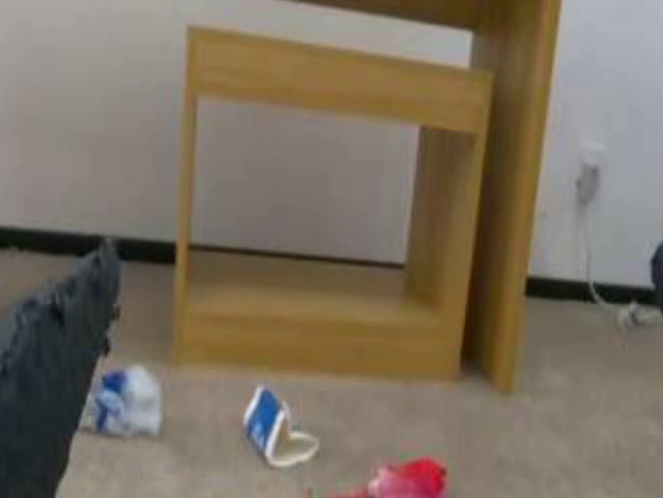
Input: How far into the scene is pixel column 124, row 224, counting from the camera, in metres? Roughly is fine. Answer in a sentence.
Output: Pixel column 124, row 224 is at a depth of 1.8m.
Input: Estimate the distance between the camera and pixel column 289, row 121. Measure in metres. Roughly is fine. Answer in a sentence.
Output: The distance from the camera to pixel column 289, row 121 is 1.8m.
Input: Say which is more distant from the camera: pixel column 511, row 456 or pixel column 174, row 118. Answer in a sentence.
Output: Comparing pixel column 511, row 456 with pixel column 174, row 118, the object at greater depth is pixel column 174, row 118.
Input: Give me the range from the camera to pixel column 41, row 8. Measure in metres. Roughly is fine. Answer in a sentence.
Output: The picture puts pixel column 41, row 8 at a depth of 1.7m.
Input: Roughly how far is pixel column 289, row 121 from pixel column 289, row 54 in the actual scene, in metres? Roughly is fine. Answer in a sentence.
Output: Measured point to point, pixel column 289, row 121 and pixel column 289, row 54 are 0.6m apart.
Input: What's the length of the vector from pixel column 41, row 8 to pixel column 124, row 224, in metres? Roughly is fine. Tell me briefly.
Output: Straight-line distance, pixel column 41, row 8 to pixel column 124, row 224: 0.5m.
